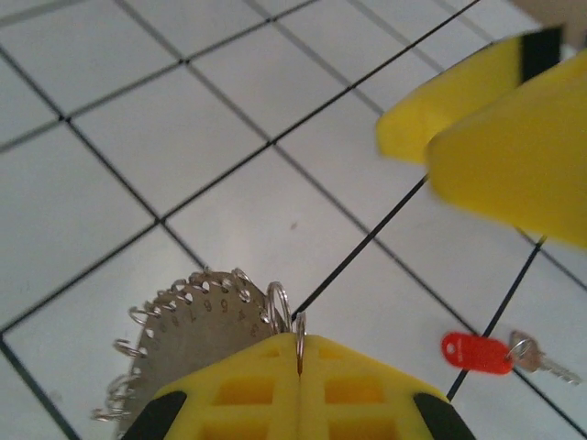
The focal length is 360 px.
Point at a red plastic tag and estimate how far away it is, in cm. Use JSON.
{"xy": [468, 352], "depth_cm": 22.7}
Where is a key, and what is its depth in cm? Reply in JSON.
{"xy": [526, 355], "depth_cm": 23.8}
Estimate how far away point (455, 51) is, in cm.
37.5
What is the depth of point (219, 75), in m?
0.290
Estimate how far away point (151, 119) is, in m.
0.258
